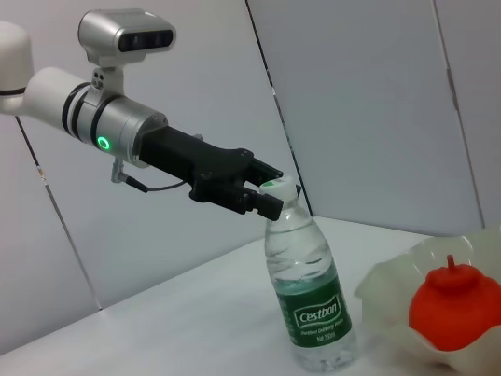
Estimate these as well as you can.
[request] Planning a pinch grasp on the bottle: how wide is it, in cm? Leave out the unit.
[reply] 6.1
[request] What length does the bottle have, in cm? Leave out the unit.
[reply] 18.2
